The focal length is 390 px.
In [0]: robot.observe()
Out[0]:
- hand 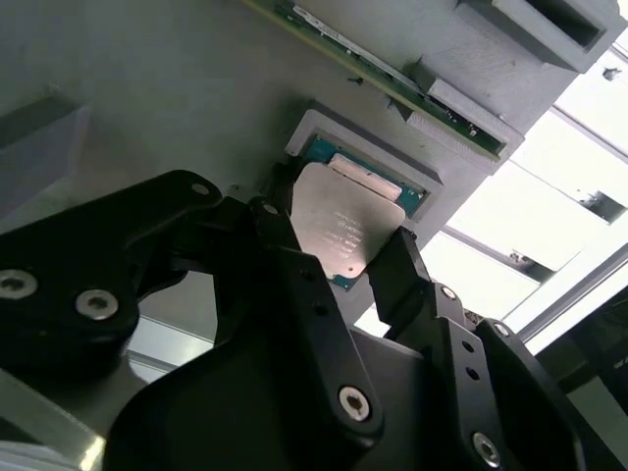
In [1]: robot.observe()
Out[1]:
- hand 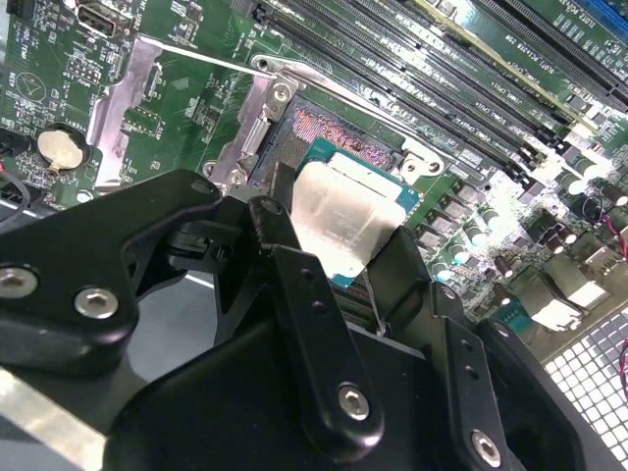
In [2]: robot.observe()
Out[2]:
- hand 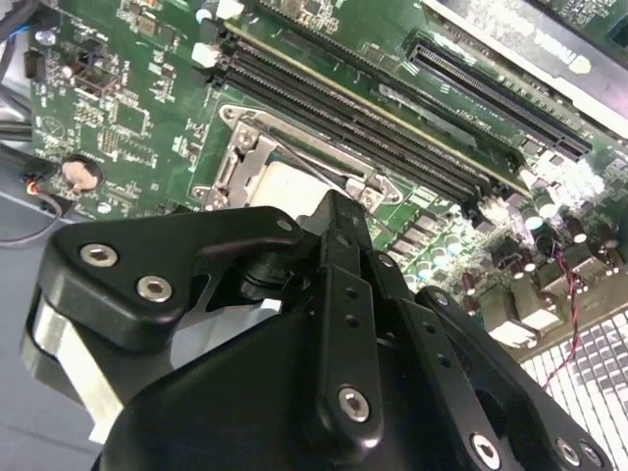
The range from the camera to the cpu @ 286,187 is 205mm.
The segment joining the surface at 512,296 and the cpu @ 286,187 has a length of 153mm.
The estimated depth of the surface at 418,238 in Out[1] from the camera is 210mm.
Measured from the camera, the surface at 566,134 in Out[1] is 168mm away.
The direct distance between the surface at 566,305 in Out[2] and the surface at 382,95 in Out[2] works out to 165mm.
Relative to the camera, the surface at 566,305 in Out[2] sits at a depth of 217mm.
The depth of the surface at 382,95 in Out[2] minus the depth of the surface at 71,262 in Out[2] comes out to 80mm.
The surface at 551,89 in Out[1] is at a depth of 172mm.
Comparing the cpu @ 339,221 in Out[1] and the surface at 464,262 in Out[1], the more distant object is the surface at 464,262 in Out[1].
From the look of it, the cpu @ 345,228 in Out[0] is 149mm from the camera.
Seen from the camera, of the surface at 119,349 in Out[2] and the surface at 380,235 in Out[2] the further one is the surface at 380,235 in Out[2].
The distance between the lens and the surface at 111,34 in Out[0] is 126mm.
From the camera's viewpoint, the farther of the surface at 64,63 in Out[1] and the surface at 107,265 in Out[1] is the surface at 64,63 in Out[1].
